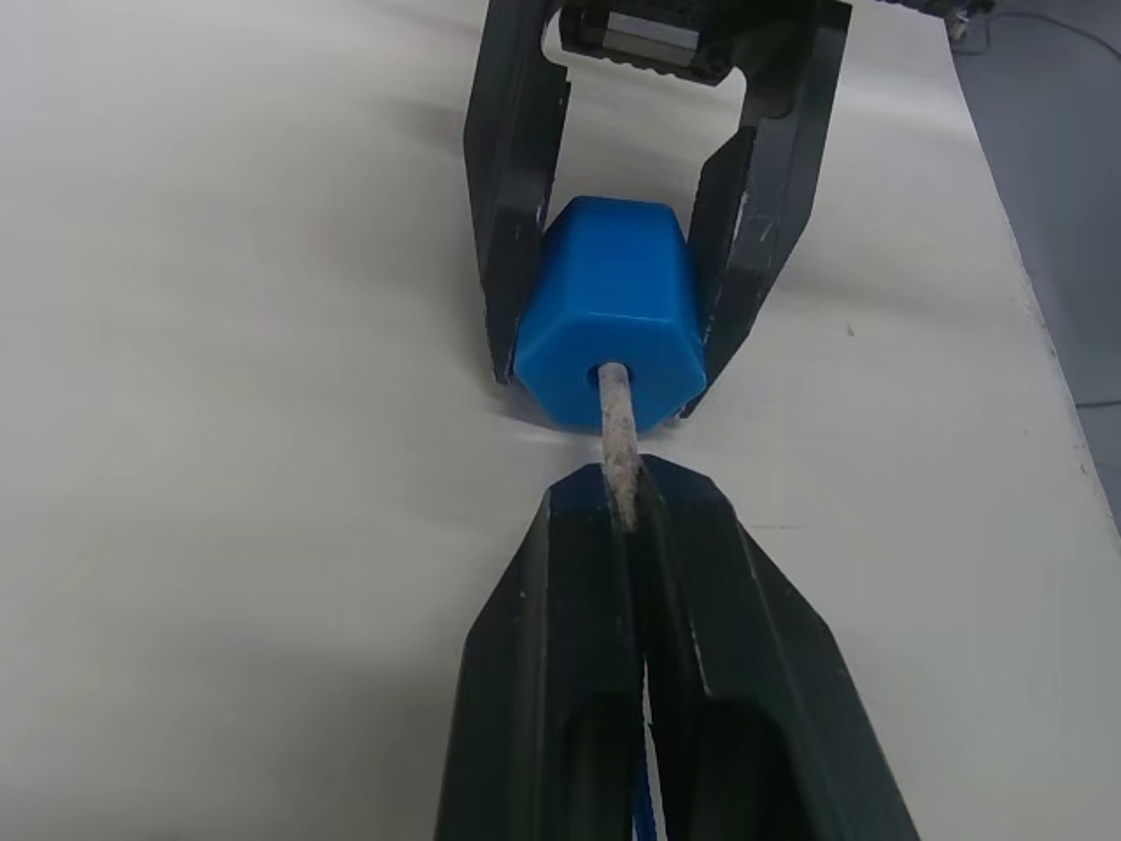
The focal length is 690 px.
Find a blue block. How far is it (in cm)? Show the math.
Location: (606, 316)
Opposite edges: (524, 311), (695, 315)
Apparent size = √((695 − 524)² + (315 − 311)²) = 171 px
Actual size ≈ 2.7 cm
Distance from the camera = focal length × actual size / apparent size = 690 × 2.7 / 171 = 10.9 cm
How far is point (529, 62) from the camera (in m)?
0.103
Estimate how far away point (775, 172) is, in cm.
10.4
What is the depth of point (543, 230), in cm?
11.6
